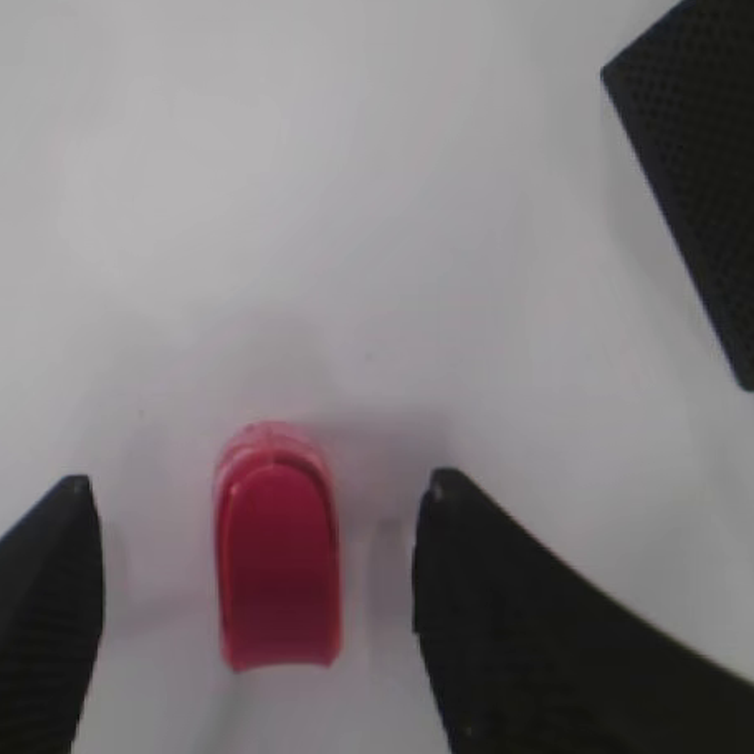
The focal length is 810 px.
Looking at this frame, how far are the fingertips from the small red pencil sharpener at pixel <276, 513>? It's 6 millimeters.
